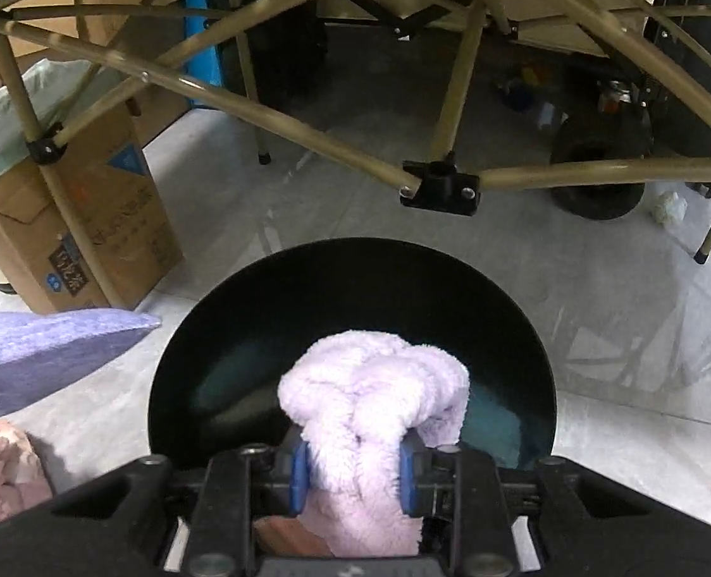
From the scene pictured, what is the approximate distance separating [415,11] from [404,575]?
0.799 meters

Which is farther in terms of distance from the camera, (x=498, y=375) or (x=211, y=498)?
(x=498, y=375)

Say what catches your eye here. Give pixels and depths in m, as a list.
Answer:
- pouch (15, 355): 0.158 m
- fluffy lilac cloth (373, 399): 0.121 m
- black bin (351, 266): 0.325 m

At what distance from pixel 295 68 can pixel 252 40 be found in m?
0.114

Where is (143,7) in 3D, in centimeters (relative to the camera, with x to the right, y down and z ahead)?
(-25.3, -34.4, 45.2)

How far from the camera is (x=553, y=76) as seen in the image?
1.055m

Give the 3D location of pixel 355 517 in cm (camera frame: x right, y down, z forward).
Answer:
(0.0, 5.7, 10.7)

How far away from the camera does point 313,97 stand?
1.077 metres

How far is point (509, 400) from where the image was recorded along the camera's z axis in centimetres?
27.7

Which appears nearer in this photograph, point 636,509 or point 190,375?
point 636,509

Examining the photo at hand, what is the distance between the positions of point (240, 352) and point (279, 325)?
36 millimetres

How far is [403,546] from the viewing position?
0.108m

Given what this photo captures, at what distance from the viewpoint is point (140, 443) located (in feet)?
1.676

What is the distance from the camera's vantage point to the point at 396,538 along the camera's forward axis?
10.7 centimetres

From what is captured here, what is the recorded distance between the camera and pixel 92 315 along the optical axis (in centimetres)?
18.3

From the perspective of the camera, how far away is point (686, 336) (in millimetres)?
567

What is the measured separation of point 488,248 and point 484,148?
0.299m
